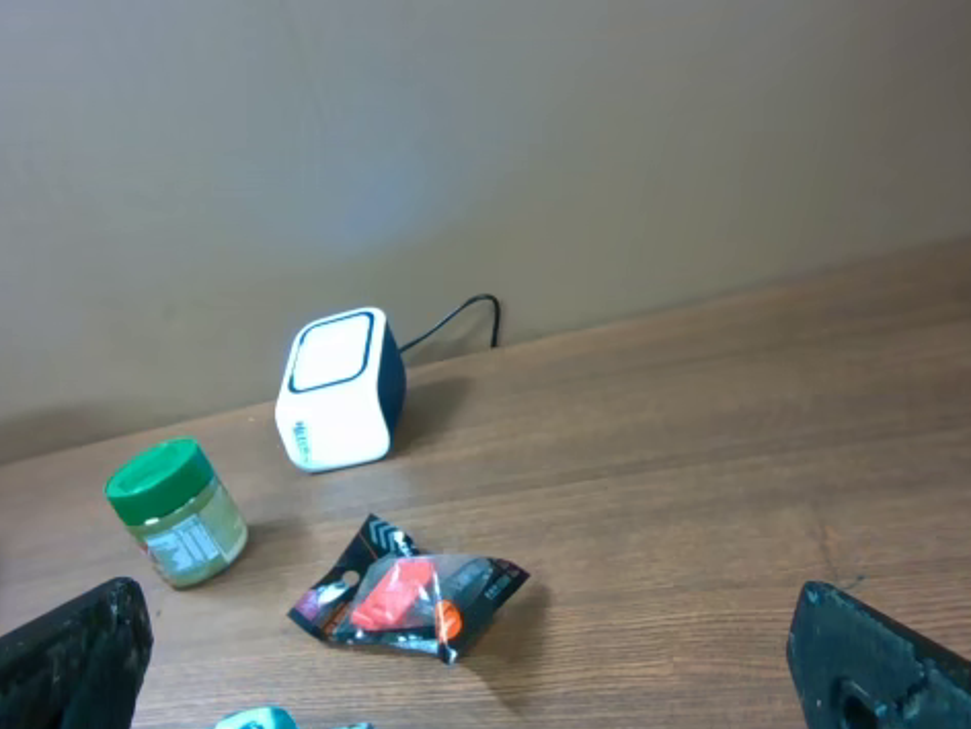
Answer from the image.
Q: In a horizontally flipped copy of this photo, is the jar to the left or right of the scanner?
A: right
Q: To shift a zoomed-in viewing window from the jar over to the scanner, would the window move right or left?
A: right
